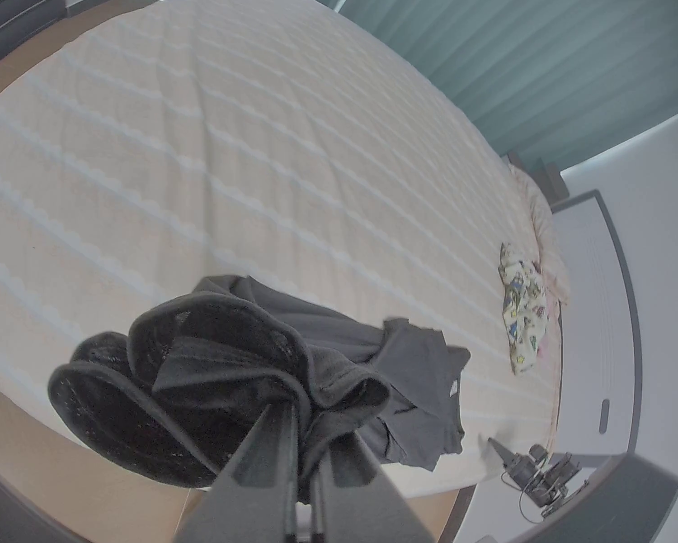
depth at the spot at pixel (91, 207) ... 160 mm.
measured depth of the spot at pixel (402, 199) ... 443 mm.
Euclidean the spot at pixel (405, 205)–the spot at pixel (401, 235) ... 75 mm.
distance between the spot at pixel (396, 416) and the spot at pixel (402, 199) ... 370 mm.
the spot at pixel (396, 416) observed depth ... 295 mm.
